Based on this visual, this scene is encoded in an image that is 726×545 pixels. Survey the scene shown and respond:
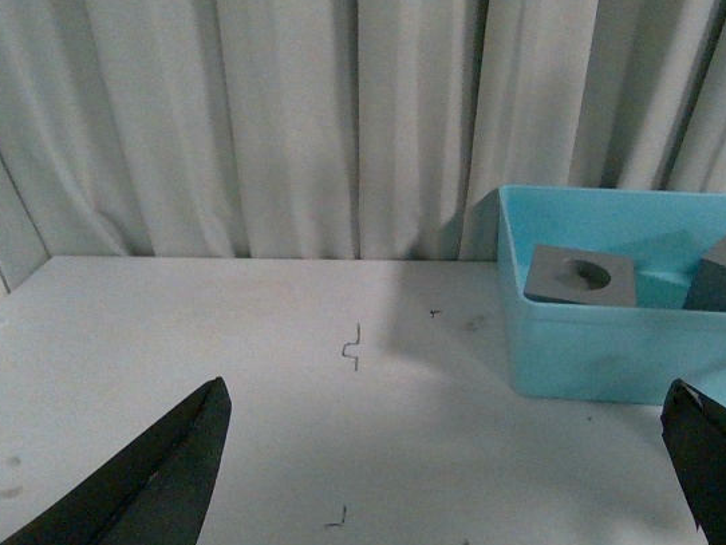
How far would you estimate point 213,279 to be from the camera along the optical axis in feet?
2.075

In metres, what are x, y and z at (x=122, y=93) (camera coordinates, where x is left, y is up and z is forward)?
(0.240, 0.179, 0.542)

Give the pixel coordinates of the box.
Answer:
[628,338]

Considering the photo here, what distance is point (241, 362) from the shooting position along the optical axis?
50.8 cm

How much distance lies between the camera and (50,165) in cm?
59.0

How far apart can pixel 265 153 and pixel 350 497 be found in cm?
36.3

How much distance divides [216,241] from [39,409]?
10.29 inches

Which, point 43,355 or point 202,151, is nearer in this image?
point 43,355

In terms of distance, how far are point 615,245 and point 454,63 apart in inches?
11.03

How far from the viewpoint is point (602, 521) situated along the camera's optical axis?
1.159ft

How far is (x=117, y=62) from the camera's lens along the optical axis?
0.526 m

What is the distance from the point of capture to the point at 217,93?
1.831ft

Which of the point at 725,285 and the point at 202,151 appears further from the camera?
the point at 202,151

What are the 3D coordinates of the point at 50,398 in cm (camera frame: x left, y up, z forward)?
(27.3, -11.0, 47.5)

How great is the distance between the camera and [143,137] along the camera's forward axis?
1.868ft

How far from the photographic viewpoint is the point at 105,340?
53.9cm

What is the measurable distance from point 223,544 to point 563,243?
1.527ft

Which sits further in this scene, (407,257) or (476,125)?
(407,257)
